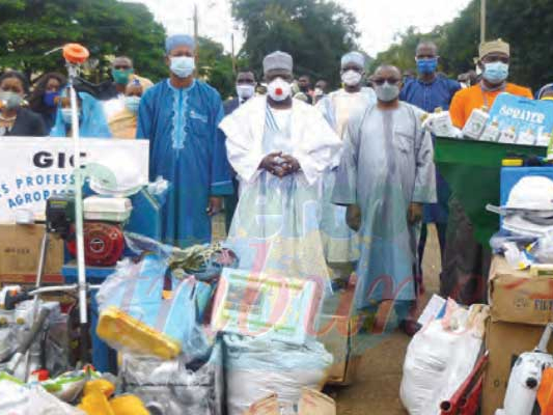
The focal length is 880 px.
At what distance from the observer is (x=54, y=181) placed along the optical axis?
5.87 metres

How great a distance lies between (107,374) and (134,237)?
1.00m

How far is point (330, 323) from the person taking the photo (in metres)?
4.99

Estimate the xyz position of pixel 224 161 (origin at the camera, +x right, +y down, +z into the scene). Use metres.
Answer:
(-0.37, -0.33, 6.23)

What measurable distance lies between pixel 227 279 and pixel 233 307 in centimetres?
17

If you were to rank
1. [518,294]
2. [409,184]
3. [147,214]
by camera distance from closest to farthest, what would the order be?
[518,294] < [147,214] < [409,184]

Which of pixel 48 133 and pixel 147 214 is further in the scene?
pixel 48 133

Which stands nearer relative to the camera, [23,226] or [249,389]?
[249,389]

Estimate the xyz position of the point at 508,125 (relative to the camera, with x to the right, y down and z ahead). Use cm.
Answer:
(147, -52, 559)

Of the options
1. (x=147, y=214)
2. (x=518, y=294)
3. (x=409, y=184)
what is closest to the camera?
(x=518, y=294)

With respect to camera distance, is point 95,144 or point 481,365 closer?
point 481,365

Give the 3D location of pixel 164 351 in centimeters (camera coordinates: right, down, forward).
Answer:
(-54, 69, 424)

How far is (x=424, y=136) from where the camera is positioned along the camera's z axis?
6.32 metres

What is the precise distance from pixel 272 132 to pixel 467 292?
180cm

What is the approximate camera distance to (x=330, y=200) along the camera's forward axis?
21.1 feet

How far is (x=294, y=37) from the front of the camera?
5138cm

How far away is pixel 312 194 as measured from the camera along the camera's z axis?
19.3ft

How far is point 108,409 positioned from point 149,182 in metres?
2.44

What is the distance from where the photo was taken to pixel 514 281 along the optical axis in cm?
404

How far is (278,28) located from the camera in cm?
5178

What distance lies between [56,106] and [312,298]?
3471 millimetres

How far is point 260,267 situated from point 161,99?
1.58m

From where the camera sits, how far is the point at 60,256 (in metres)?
5.34
